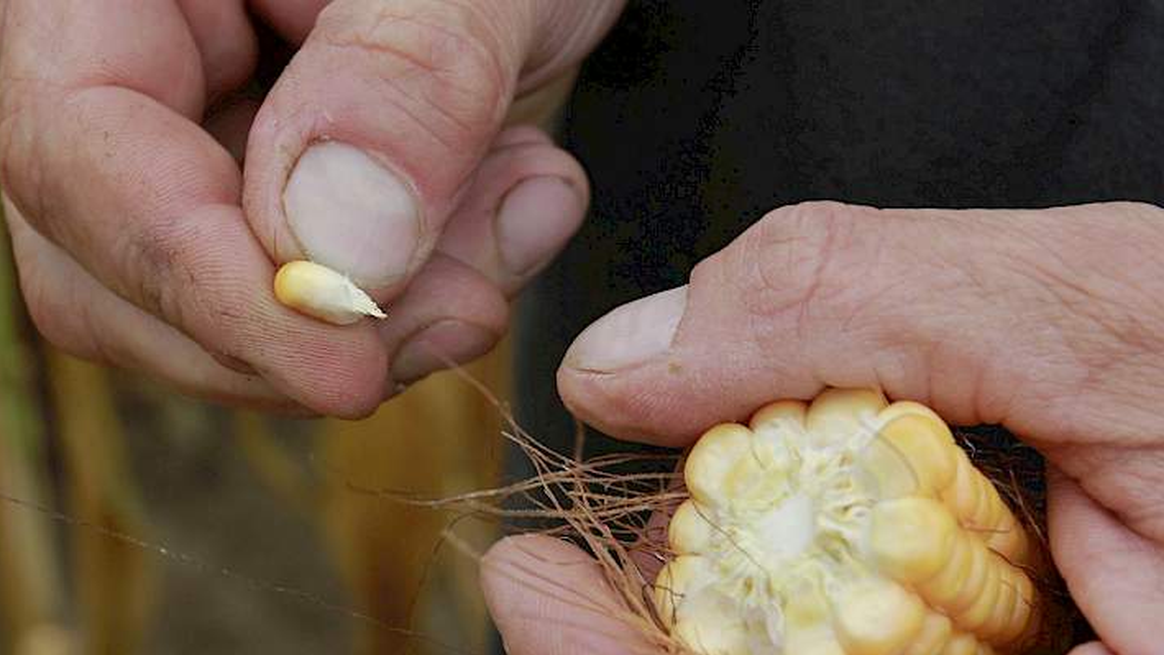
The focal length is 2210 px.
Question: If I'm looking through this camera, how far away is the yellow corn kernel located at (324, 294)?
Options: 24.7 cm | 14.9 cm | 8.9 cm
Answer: 24.7 cm

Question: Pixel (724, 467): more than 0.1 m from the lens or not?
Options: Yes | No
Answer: Yes

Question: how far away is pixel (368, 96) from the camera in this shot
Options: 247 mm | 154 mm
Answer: 247 mm

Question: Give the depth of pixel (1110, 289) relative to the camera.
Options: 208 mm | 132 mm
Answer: 208 mm

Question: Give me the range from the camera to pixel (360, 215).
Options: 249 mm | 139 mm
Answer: 249 mm

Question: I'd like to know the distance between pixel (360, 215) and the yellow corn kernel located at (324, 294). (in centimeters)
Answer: 1.0 cm

